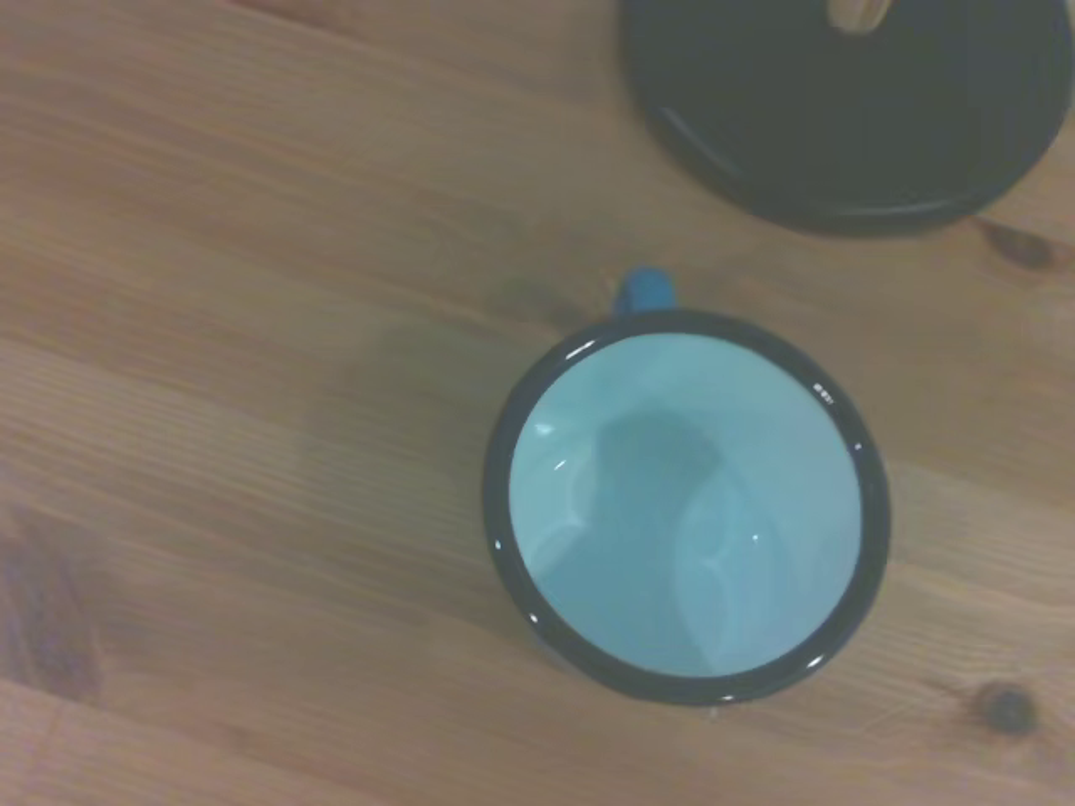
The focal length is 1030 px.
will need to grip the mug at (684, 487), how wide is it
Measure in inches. The mug at (684, 487) is roughly 3.6 inches across.
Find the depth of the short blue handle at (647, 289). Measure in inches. The range from the camera to the short blue handle at (647, 289) is 10.6 inches.
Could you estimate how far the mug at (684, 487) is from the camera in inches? From the lens, the mug at (684, 487) is about 12.0 inches away.
